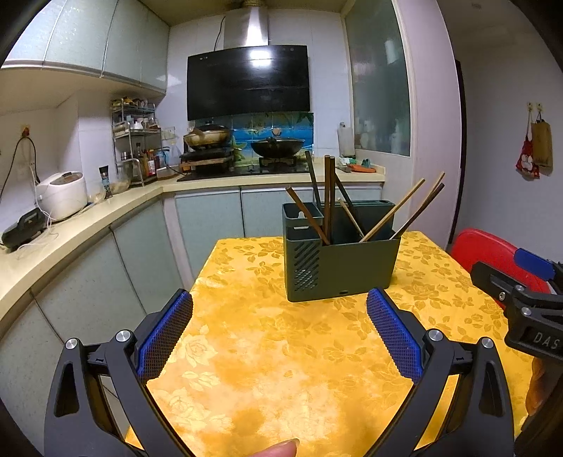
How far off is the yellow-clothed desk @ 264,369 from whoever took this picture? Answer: 9.8 inches
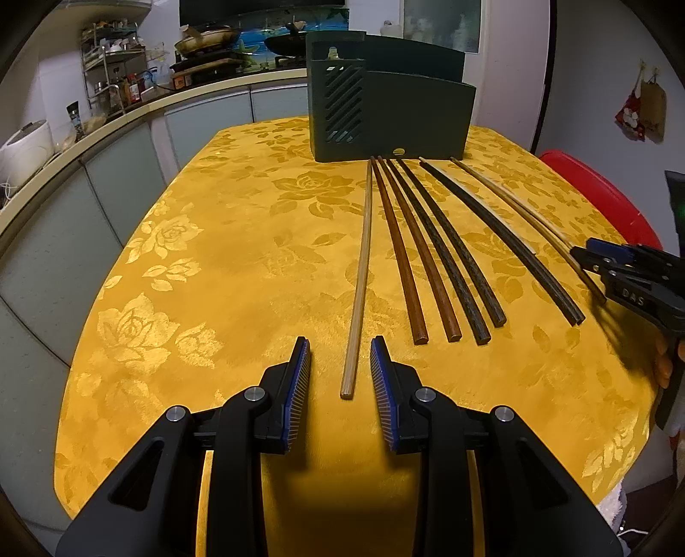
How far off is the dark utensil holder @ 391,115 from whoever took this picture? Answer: 10.2 inches
